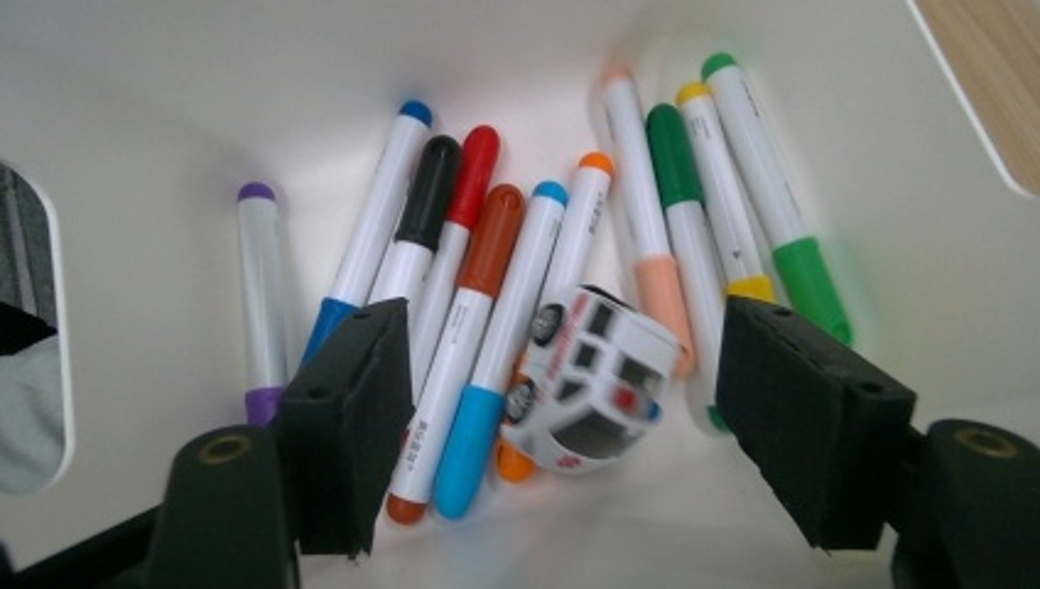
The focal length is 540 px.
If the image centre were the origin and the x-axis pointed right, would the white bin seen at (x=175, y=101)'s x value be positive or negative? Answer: negative
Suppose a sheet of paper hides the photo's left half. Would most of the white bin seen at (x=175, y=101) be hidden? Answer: yes
